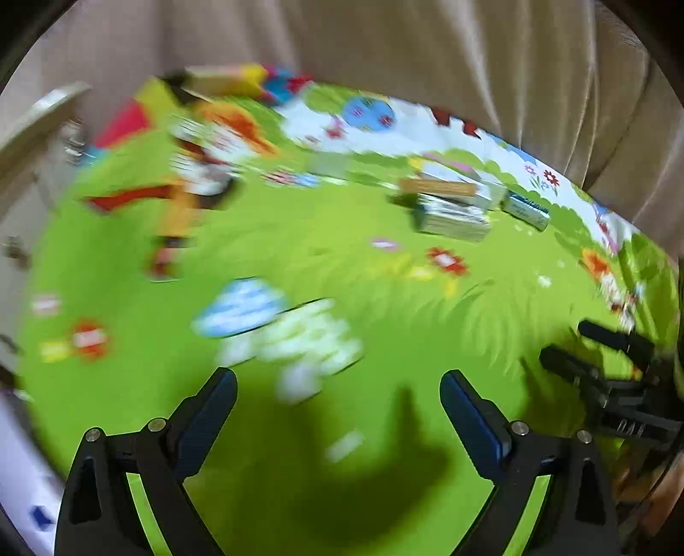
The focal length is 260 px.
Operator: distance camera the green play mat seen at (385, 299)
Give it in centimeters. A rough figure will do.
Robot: about 18 centimetres
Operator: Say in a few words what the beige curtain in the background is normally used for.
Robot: Covering a window
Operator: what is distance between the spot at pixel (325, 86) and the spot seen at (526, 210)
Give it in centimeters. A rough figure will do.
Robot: about 42 centimetres
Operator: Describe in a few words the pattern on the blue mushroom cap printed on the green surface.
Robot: White spots on blue
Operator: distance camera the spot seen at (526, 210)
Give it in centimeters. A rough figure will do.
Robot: about 28 centimetres
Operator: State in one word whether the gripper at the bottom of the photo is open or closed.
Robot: Open
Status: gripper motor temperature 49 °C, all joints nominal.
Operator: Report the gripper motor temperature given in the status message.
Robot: 49 °C
